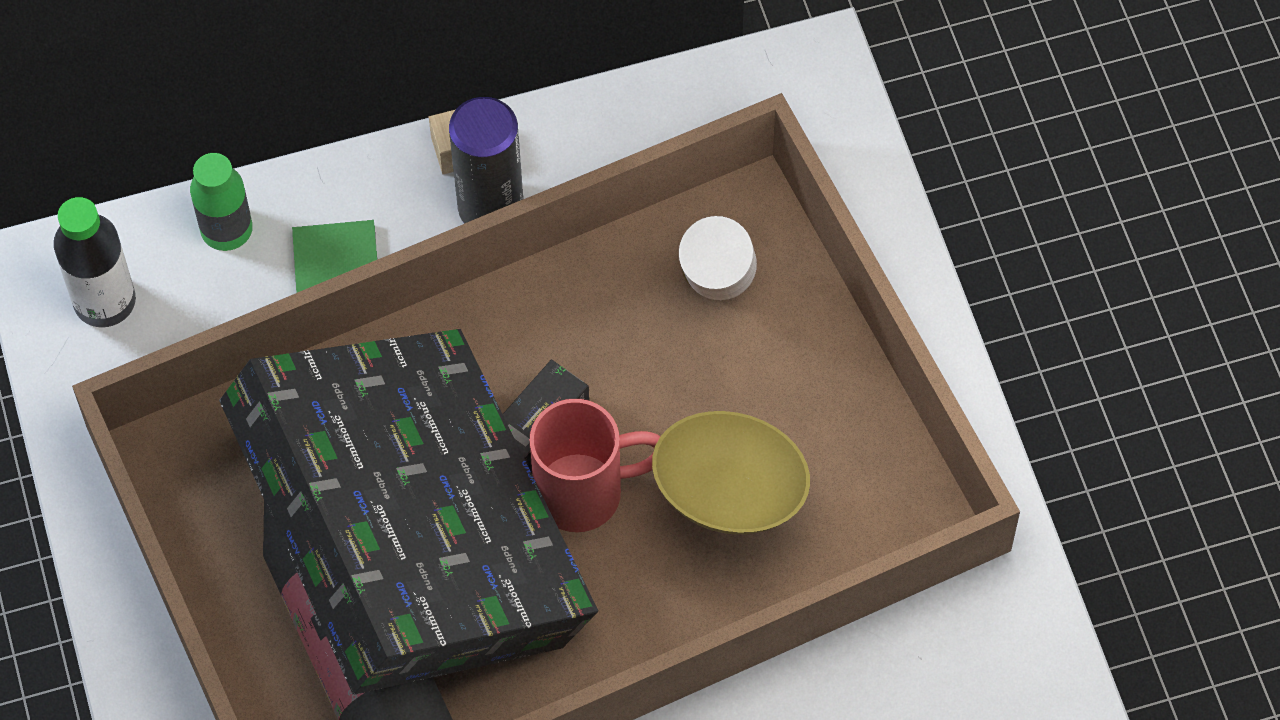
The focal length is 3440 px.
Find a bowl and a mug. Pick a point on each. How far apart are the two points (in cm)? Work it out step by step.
Bowl: pixel (730, 472), depth ≈ 259.8 cm
Mug: pixel (582, 462), depth ≈ 264.9 cm
Gap across the image ≈ 11.3 cm
Depth gap = 264.9 − 259.8 = 5.1 cm
Total distance = √(gap across the image² + depth gap²) = √(11.3² + 5.1²) = 12.4 cm
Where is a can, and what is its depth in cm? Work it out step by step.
Position in the image: (485, 157)
Edge pixels: (453, 162), (519, 155)
Size in the image = √((519 − 453)² + (162 − 155)²) = 66 px
Physical size ≈ 5.1 cm
Depth = focal length × physical size / size in the image = 3440 × 5.1 / 66 = 265.8 cm
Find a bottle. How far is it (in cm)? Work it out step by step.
Position in the image: (220, 203)
Edge pixels: (194, 208), (245, 195)
Size in the image = √((245 − 194)² + (208 − 195)²) = 53 px
Physical size ≈ 4.1 cm
Depth = focal length × physical size / size in the image = 3440 × 4.1 / 53 = 266.1 cm
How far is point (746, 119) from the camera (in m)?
2.705
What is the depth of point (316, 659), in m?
2.526
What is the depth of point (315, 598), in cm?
248.5
